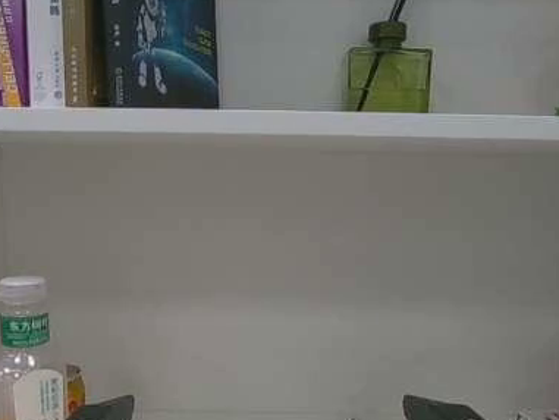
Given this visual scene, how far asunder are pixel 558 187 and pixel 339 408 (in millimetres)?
365

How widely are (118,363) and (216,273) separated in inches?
6.44

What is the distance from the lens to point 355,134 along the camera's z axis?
44.3cm

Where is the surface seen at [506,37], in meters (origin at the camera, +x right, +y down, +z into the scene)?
(0.251, -0.189, 0.680)

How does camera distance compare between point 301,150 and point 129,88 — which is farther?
point 301,150

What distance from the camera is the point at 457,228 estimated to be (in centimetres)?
68.6

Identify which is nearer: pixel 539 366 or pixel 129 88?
pixel 129 88

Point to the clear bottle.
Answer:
(28, 369)

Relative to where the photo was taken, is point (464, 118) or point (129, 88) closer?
point (464, 118)

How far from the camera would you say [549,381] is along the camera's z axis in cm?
70.7

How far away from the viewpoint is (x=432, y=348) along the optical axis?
27.31 inches

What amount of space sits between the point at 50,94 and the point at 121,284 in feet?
0.861

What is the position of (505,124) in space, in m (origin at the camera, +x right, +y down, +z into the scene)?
(0.168, -0.062, 0.449)

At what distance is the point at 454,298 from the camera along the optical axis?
0.692 metres

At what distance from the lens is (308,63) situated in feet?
2.180

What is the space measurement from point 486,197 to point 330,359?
262 millimetres

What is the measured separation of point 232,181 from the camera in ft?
2.179

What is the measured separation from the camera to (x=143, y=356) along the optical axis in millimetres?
671
